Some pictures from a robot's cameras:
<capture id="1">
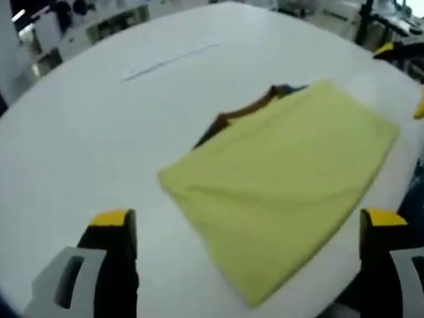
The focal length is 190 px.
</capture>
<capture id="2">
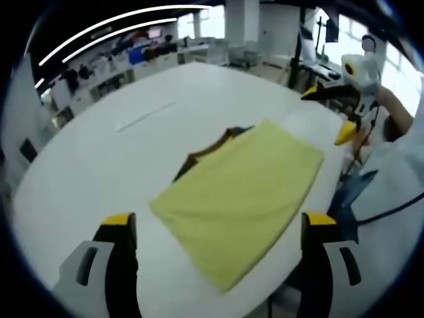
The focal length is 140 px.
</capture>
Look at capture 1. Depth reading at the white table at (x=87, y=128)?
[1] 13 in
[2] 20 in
1
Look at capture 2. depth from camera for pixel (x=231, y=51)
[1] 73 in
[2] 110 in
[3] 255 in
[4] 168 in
2
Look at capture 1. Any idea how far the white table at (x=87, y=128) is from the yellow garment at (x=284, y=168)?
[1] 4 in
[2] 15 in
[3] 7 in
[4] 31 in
2
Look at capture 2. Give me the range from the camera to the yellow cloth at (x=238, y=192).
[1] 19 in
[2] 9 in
2
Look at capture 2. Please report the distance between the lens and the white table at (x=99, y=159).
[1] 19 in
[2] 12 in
2
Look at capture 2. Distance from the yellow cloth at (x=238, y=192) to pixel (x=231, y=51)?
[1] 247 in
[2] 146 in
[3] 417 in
2
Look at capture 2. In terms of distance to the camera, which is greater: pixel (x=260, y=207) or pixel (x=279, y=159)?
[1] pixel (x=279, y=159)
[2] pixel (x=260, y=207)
1
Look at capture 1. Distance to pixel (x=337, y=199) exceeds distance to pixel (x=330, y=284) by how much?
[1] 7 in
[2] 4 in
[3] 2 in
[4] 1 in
3
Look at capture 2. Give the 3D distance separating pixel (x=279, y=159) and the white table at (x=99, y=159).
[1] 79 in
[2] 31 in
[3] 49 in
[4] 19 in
4
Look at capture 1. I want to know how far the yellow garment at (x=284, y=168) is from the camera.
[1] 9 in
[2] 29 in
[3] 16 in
1
